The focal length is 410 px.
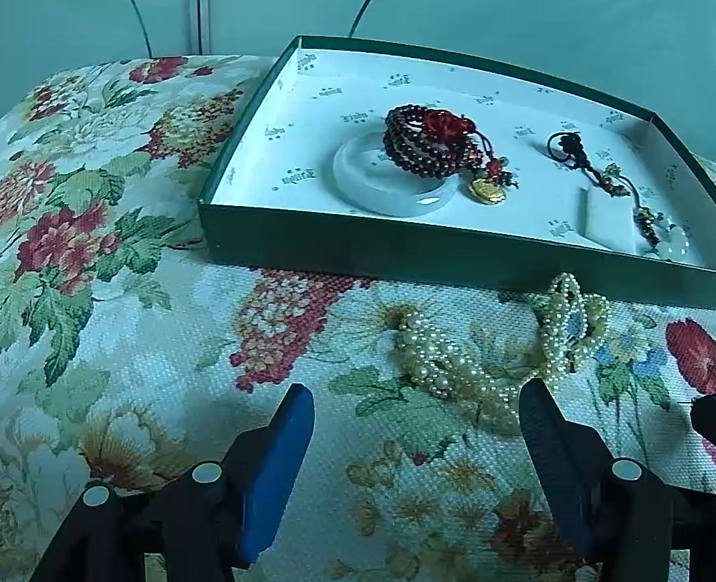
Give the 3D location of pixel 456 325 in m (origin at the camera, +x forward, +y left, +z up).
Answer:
(0.169, -0.041, -0.015)

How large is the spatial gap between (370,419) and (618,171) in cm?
25.4

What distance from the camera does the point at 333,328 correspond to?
0.536ft

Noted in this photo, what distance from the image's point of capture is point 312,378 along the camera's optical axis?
14.9cm

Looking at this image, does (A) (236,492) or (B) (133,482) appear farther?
(B) (133,482)

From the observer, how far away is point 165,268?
0.174 m

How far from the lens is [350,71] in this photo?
0.293m

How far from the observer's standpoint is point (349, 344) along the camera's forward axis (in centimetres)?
16.0

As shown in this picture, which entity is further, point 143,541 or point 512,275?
point 512,275

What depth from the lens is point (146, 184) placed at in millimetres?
208

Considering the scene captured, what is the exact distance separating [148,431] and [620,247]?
0.838 ft

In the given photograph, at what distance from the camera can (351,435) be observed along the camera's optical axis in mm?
137

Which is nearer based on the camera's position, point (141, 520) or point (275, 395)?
point (141, 520)

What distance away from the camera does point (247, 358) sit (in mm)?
152

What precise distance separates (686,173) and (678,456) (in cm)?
24.4

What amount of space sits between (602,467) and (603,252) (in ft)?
0.370

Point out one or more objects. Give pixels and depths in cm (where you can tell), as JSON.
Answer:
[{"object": "white bangle", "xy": [392, 178]}, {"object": "dark cord charm", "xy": [580, 154]}, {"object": "red beads", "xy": [432, 145], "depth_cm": 20.5}, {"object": "pearls", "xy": [444, 365], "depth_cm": 15.1}, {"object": "white slab", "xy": [610, 221], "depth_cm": 21.7}, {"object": "floral cloth", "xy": [45, 348]}]

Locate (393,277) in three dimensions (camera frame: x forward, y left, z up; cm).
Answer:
(17.7, -1.5, 0.6)
